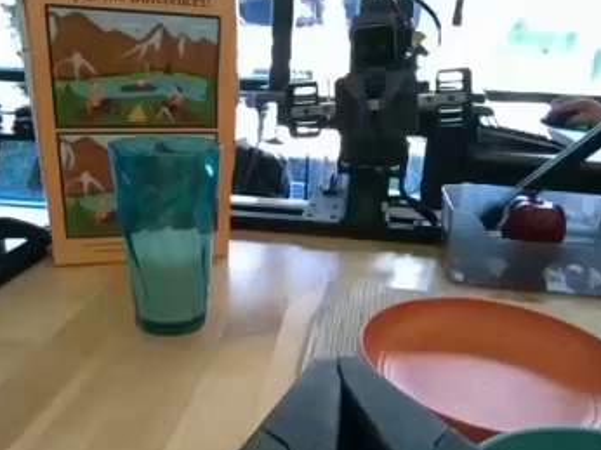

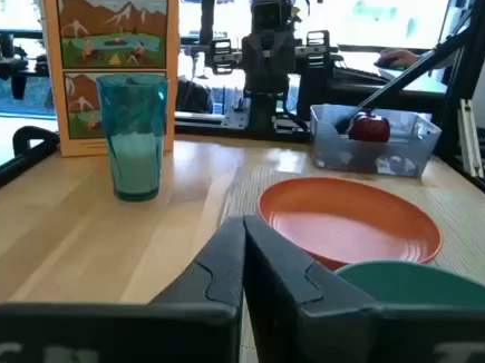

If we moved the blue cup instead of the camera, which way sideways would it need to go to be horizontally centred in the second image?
Right.
